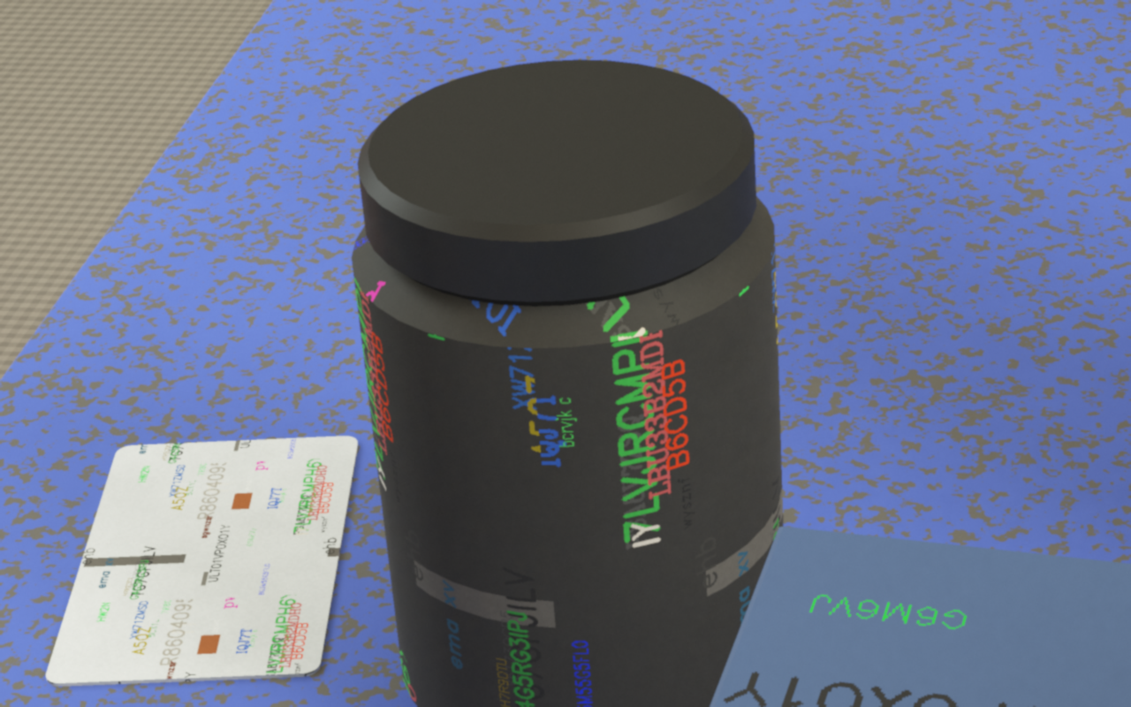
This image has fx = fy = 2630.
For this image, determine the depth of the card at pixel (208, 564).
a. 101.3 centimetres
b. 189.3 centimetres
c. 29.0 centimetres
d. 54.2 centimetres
d. 54.2 centimetres
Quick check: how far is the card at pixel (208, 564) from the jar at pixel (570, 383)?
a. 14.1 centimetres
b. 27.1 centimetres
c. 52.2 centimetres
a. 14.1 centimetres
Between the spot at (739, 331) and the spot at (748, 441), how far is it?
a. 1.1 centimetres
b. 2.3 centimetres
b. 2.3 centimetres
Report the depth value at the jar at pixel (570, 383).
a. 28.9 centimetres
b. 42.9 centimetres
b. 42.9 centimetres
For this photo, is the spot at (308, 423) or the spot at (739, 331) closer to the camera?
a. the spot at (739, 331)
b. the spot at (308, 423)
a. the spot at (739, 331)
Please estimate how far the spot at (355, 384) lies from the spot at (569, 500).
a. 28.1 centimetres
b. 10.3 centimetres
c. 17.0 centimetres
c. 17.0 centimetres
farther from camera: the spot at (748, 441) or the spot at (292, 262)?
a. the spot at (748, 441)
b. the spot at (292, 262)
b. the spot at (292, 262)
